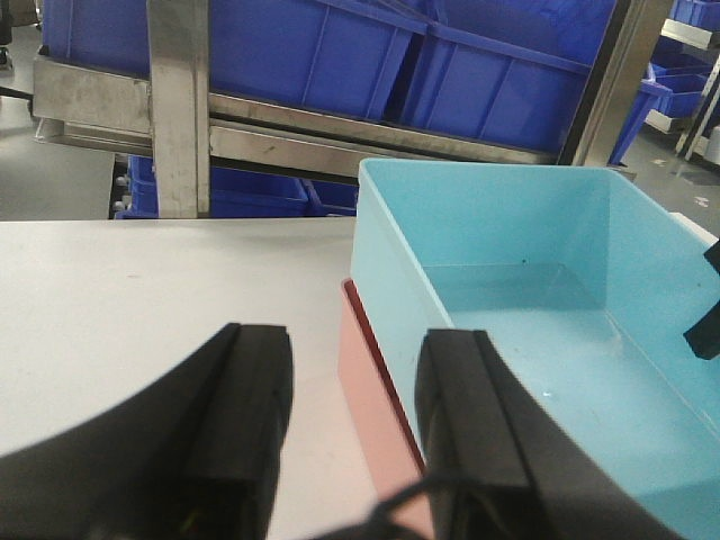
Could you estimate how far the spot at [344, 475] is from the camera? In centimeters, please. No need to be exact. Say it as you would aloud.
Forty-three centimetres

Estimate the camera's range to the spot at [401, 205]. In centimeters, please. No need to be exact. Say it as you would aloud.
Forty-five centimetres

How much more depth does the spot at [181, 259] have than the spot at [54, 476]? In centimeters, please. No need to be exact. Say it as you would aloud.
Fifty-seven centimetres

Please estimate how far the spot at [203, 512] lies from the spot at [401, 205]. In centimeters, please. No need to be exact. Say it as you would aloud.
Thirty-nine centimetres

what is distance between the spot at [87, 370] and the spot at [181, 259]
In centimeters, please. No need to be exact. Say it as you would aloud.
Eighteen centimetres

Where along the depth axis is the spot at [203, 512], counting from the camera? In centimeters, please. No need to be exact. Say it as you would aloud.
Seven centimetres

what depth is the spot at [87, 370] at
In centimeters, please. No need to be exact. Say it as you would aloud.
Forty-eight centimetres

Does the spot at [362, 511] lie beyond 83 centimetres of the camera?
No

